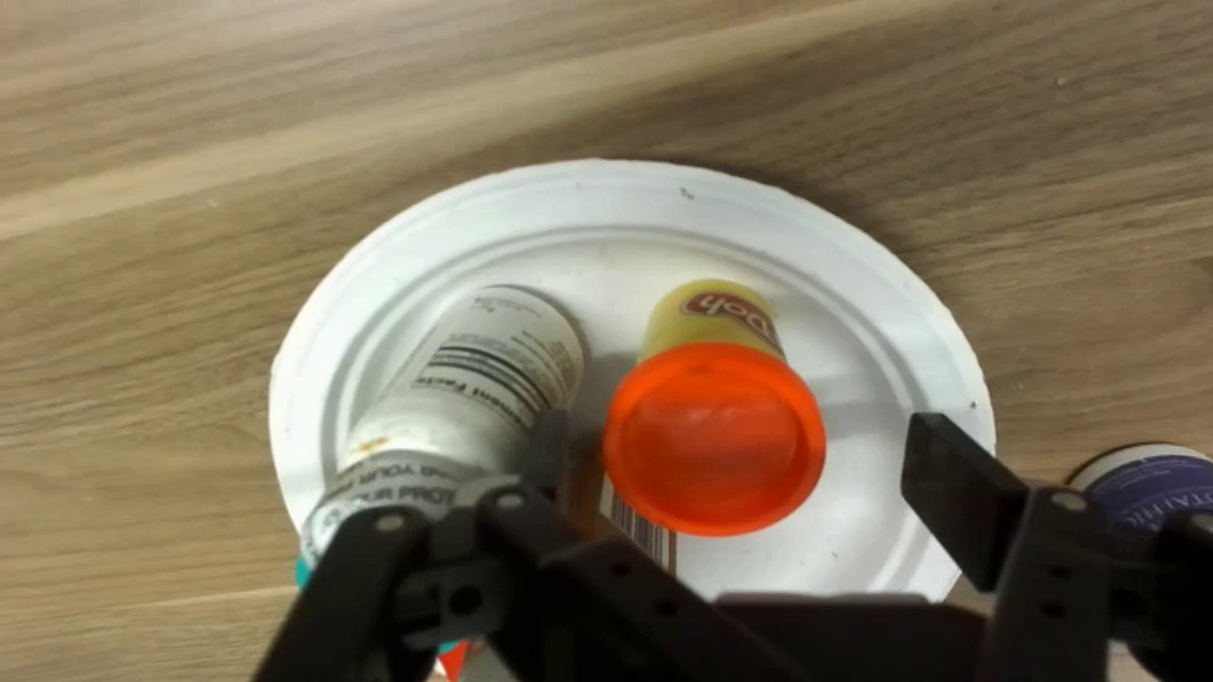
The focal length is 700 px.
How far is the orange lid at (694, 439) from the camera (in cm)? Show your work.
Actual size ≈ 5.0 cm
Endpoints: (604, 439), (824, 439)
Apparent size = 824 - 604 = 220 px
Distance from the camera = focal length * actual size / apparent size = 700 * 5.0 / 220 = 15.9 cm
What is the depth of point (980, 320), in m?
0.197
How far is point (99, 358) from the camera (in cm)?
23.1
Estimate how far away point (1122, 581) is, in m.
0.112
